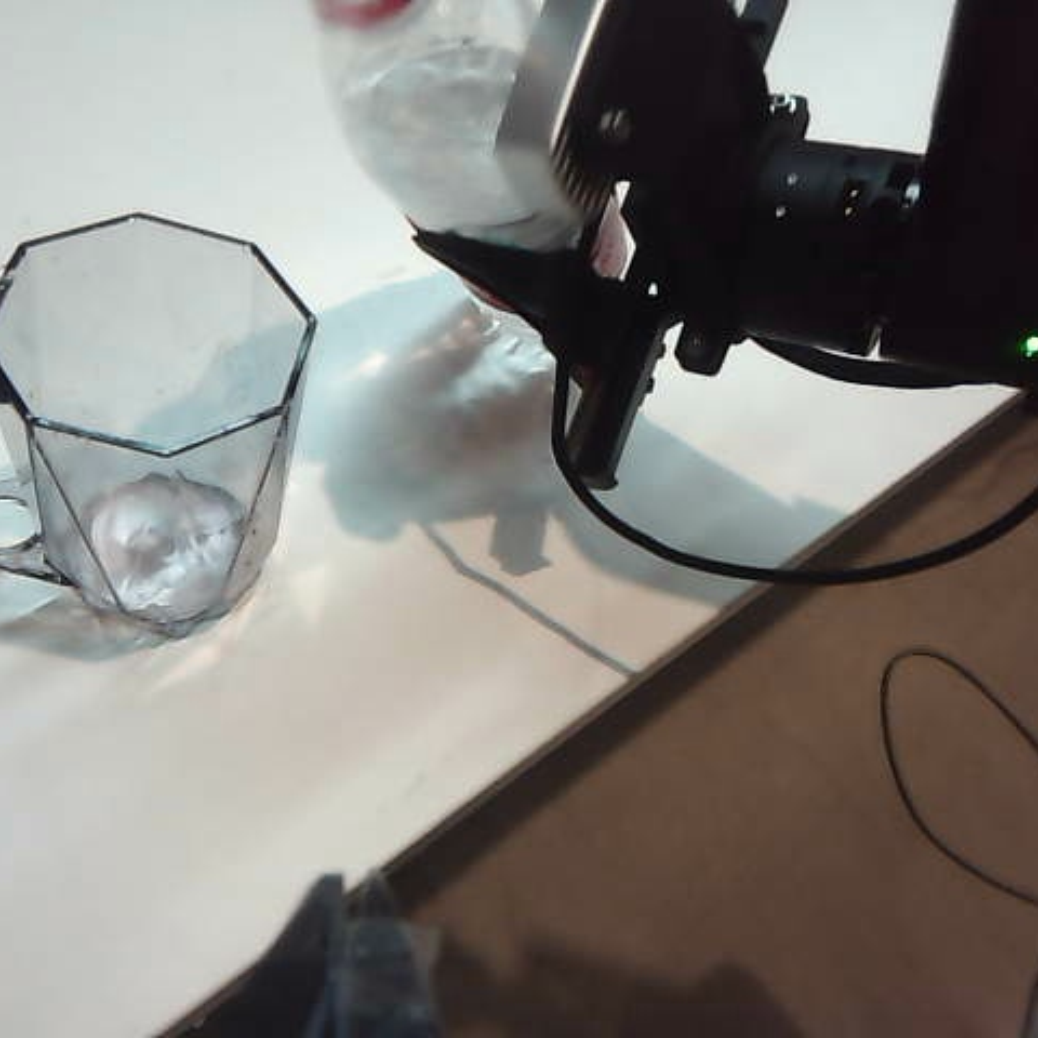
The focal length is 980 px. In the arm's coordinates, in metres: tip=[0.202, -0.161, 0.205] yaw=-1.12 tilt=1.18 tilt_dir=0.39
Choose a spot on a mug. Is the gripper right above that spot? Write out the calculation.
Mug: pixel (132, 351)
Spot straight below the gripper: below the picture
Offset right in the picture ≈ -0.067 m
Offset up in the picture ≈ 0.183 m
Picture right, in the arm's axes = (cos(yaw), sin(yaw)) = (cos(-1.12), sin(-1.12)) = (0.436, -0.900)
Picture up, in the arm's axes = (-sin(yaw), cos(yaw)) = (0.900, 0.436)
Move = offset right · picture right + offset up · picture up = -0.067 · (0.436, -0.900) + 0.183 · (0.900, 0.436) = (0.135, 0.140) m
New position = tip + move = (0.202, -0.161) + (0.135, 0.140) = (0.337, -0.021) m
Distance to move = √(0.135² + 0.140²) = 0.194 m
Lined up (within 0.02 m)? 0.194 ≥ 0.02, so no
